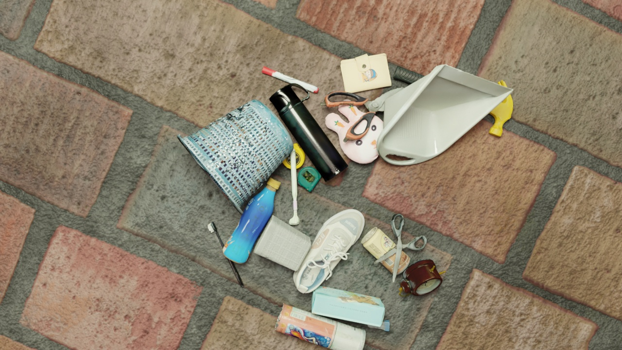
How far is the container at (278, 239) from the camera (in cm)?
107.7
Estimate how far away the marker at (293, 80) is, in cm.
109.1
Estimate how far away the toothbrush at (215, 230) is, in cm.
111.5
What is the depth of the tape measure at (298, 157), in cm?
109.4
